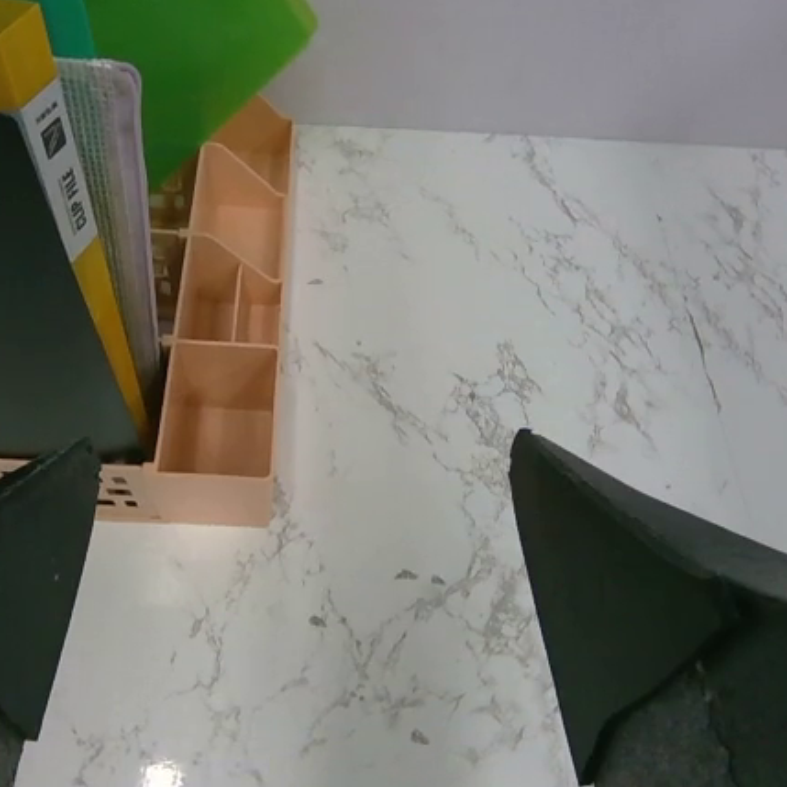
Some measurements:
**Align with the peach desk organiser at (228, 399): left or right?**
Looks like left.

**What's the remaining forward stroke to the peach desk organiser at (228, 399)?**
Approx. 21.0 centimeters.

